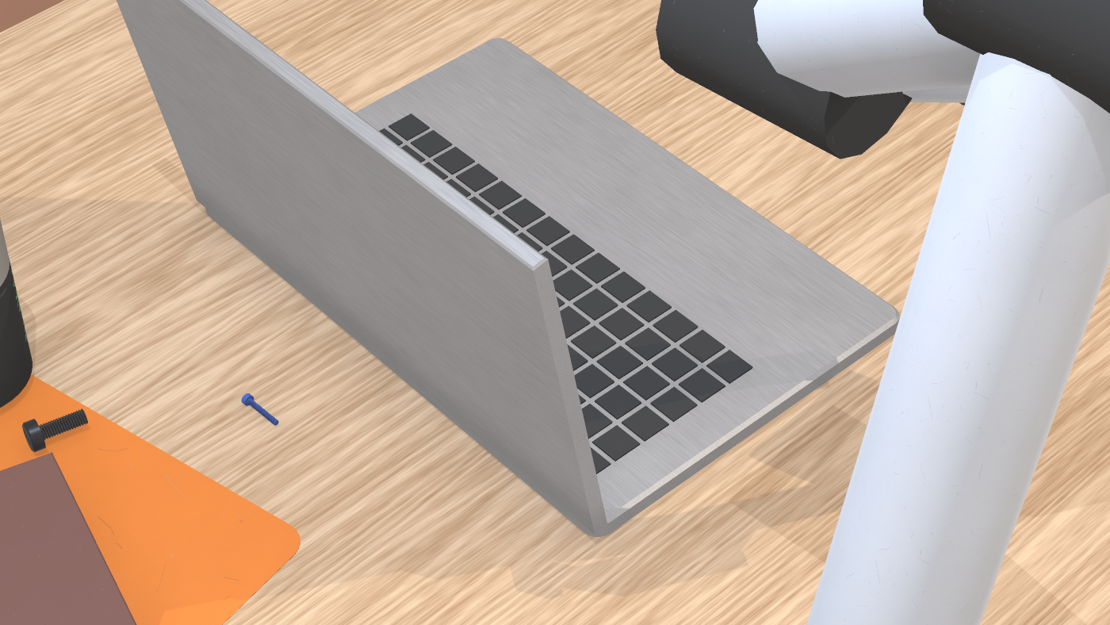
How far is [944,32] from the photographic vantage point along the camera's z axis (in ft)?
2.043

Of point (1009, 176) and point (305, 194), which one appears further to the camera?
point (305, 194)

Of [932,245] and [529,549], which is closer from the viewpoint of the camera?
[932,245]

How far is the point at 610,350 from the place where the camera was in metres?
1.114

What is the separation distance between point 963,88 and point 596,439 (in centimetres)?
32.6

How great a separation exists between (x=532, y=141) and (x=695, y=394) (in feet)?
0.681

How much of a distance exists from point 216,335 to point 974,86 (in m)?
0.592

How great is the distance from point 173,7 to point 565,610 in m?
0.325

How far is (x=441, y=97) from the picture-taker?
49.46 inches

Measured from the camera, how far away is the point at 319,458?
42.45 inches

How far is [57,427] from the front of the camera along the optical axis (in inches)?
42.48

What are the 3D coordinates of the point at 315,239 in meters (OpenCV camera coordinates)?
(-0.115, -0.035, 1.080)

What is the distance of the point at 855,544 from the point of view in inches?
27.42

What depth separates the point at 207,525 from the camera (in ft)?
3.438

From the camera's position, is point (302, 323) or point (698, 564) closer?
point (698, 564)

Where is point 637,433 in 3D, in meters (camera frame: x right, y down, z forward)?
(0.039, 0.057, 1.073)

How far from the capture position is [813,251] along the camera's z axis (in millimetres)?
1184
